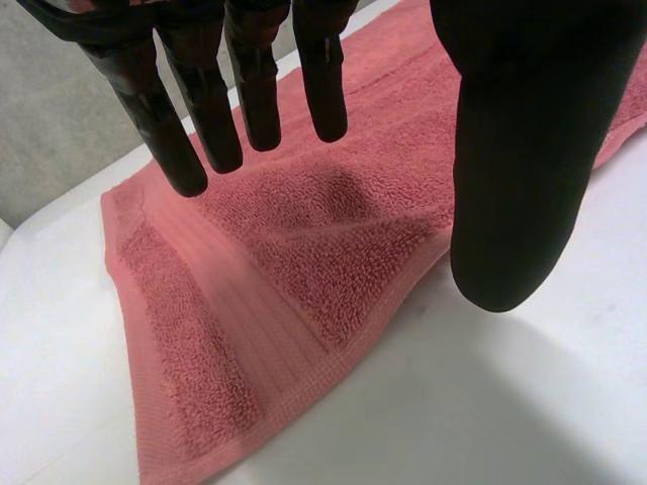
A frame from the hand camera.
Identify the one closer to the camera: the spot at [112, 95] or the spot at [56, 229]. -> the spot at [56, 229]
Identify the one closer to the camera: the spot at [65, 389] or the spot at [13, 303]. -> the spot at [65, 389]
Identify the one closer to the camera: the spot at [631, 385] or the spot at [23, 253]. -> the spot at [631, 385]
Estimate how far from the lens the spot at [98, 142] is. Use cm. -> 59.2 centimetres
How distant is the spot at [98, 142] from the spot at [13, 303]? Use cm. -> 34.2 centimetres
Not the pixel distance, the real one: how far is the spot at [56, 229] from the spot at [631, 385]? Use cm. -> 51.7 centimetres
